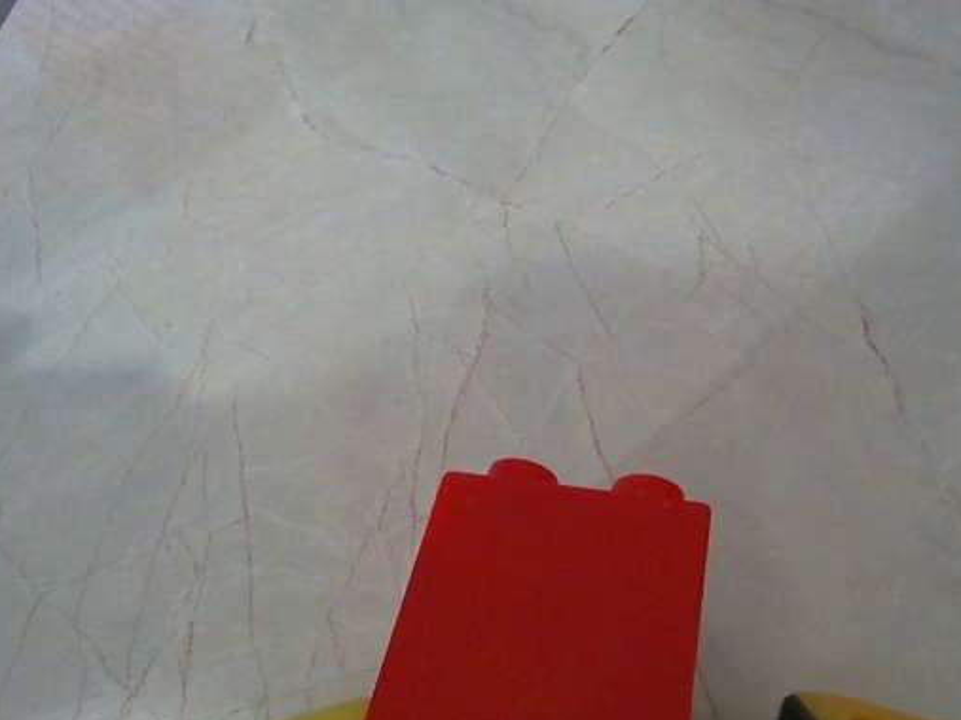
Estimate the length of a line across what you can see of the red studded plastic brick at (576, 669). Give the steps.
Actual size ≈ 3.1 cm
Edges: (394, 632), (691, 693)
Size in pixels = √((691 - 394)² + (693 - 632)²) = 303 px
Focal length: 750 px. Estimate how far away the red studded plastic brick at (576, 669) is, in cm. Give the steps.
Depth = focal length · actual size / size in pixels = 750 · 3.1 / 303 = 7.7 cm
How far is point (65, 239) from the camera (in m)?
0.166
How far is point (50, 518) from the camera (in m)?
0.127
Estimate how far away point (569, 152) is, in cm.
16.9
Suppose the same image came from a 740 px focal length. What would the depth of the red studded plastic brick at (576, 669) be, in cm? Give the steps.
Depth = focal length · actual size / size in pixels = 740 · 3.1 / 303 = 7.6 cm
